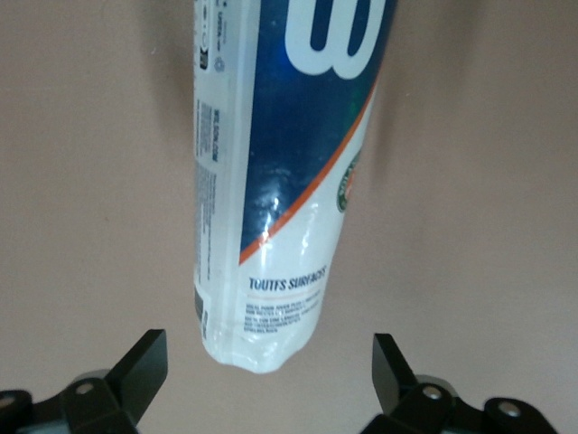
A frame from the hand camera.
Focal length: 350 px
Please compare the point at (46, 297) and the point at (287, 287) and say which is nearer to the camera.
Answer:
the point at (287, 287)
Please compare the point at (64, 357) and the point at (487, 407) and say which is nearer to the camera.
Answer:
the point at (487, 407)
Please compare the point at (219, 398) and the point at (564, 29) and say which is nearer to the camera.
Answer:
the point at (564, 29)
